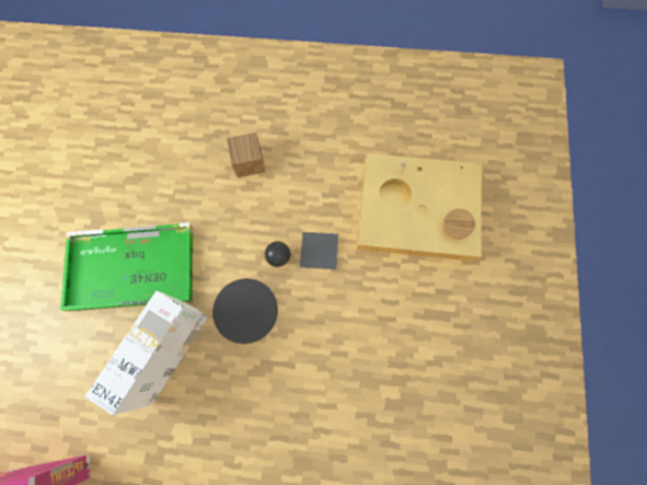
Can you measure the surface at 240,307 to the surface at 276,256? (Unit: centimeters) roughly 9.4 cm
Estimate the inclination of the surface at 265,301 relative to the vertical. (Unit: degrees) roughly 90 degrees
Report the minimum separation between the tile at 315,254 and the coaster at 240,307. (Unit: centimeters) roughly 5.5 cm
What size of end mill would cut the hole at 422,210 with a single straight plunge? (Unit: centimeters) roughly 1.7 cm
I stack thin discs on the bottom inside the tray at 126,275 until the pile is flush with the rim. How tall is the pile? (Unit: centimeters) roughly 1.2 cm
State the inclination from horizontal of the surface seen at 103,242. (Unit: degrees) roughly 0 degrees
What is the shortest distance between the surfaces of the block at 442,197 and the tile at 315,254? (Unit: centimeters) roughly 2.9 cm
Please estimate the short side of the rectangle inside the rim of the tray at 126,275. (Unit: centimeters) roughly 10.9 cm
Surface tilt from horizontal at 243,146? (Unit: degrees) roughly 0 degrees
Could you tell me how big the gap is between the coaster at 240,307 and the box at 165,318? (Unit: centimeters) roughly 0.7 cm
